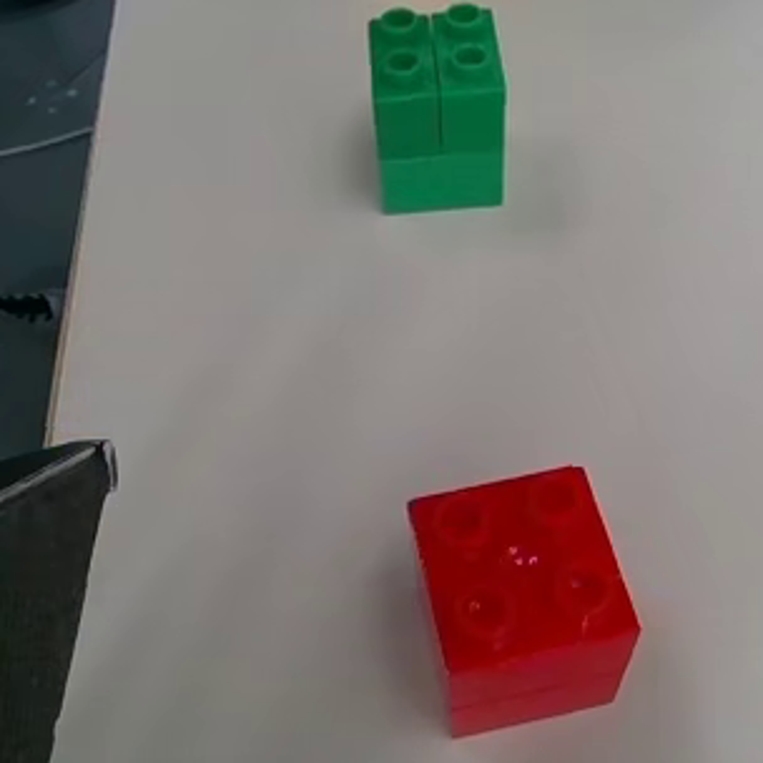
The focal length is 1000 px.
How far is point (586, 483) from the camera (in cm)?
15.9
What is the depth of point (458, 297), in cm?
23.3
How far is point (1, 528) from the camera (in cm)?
7.2
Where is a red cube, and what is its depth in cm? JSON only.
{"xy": [528, 601], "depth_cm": 14.8}
